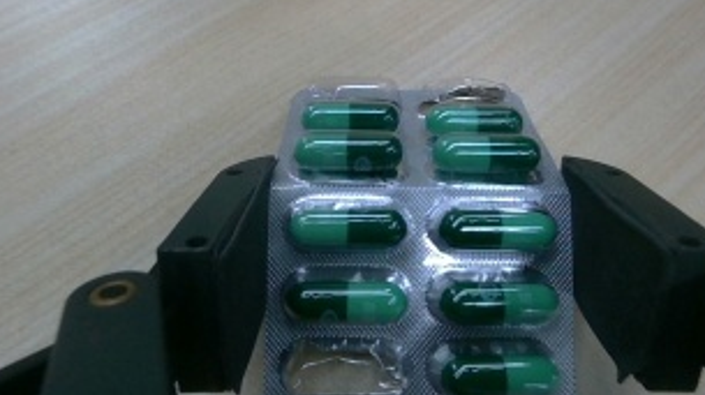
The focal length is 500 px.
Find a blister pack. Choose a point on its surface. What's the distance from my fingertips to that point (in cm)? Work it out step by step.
Where the fingertips would meet: pixel (422, 192), depth: about 11.4 cm
Blister pack: pixel (421, 269), depth: about 8.4 cm
Forward = object depth - fingertip depth = 8.4 - 11.4 = -3.0 cm
Right of the fingertips: about -0.2 cm
Down from the fingertips: about 1.1 cm
Distance = sqrt(forward^2 + right^2 + down^2) = sqrt((-3.0)^2 + (-0.2)^2 + 1.1^2) = 3.2 cm
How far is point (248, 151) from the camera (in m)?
0.122
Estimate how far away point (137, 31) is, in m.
0.139
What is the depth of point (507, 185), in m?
0.088
